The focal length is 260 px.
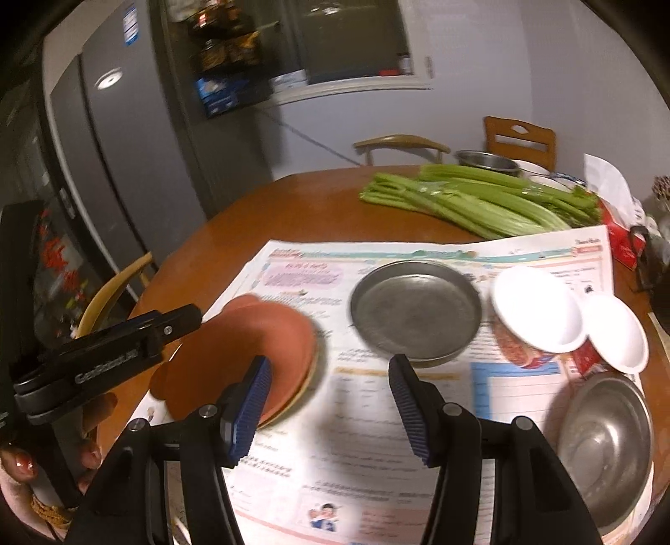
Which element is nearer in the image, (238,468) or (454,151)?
(238,468)

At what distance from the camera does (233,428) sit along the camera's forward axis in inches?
2.71

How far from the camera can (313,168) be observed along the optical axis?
1330 mm

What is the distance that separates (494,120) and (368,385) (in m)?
1.249

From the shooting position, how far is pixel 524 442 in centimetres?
5.1

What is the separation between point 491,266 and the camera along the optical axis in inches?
11.56

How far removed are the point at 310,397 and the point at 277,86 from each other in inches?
56.23

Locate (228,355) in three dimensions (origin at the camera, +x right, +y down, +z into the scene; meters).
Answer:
(-0.106, 0.063, 0.241)

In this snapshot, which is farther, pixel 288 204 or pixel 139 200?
pixel 139 200

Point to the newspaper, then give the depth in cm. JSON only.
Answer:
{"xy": [376, 419], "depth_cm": 18.8}

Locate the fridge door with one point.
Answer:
(109,79)

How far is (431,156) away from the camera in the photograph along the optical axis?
3.796 ft

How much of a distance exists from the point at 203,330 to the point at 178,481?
0.529ft

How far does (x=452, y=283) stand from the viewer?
0.274 meters

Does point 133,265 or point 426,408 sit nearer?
point 426,408

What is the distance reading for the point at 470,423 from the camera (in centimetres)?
6.5

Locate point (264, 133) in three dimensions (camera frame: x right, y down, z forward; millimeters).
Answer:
(-373, -881, 1185)

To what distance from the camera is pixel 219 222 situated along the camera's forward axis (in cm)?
53.7

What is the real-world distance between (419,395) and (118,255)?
1.601 m
